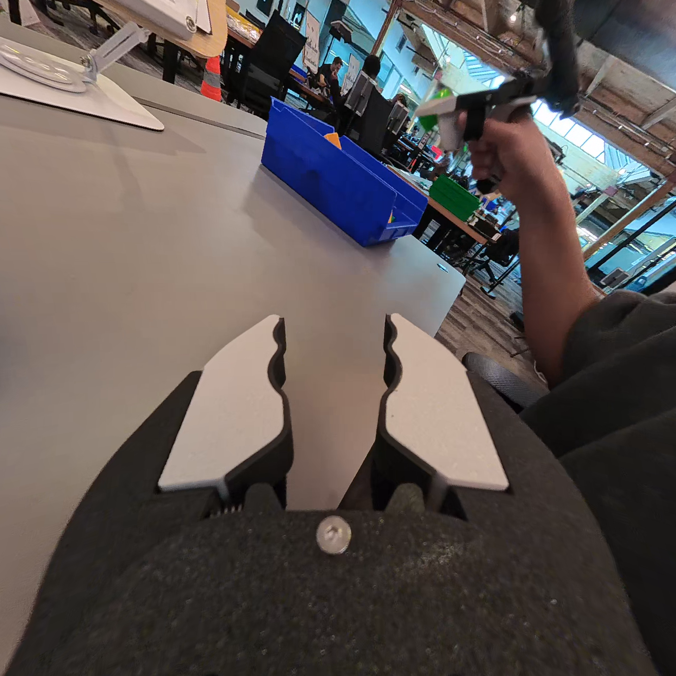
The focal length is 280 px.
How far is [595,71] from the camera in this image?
4.656 m

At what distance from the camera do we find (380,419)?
0.076 meters

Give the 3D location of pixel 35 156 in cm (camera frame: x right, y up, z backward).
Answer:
(-26.1, 15.6, -24.5)

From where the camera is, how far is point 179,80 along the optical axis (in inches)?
133.63

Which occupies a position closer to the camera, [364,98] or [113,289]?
[113,289]

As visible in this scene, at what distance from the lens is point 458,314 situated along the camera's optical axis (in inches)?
107.55

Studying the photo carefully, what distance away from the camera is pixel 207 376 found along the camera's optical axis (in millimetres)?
89

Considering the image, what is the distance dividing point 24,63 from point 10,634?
53.1 centimetres

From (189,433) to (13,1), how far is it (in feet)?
6.287

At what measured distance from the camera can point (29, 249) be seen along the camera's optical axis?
0.182 metres

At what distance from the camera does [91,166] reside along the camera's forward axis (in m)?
0.274

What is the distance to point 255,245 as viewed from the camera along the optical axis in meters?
0.324

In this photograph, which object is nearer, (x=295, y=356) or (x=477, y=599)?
(x=477, y=599)

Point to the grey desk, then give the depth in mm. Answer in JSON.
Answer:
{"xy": [128, 256], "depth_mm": 220}

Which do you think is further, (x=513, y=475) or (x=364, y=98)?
(x=364, y=98)

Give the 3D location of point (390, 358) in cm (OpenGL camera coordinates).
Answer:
(1.8, -0.7, -10.0)

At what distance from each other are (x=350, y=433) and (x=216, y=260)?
201 millimetres

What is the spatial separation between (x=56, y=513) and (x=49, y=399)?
5.3 cm
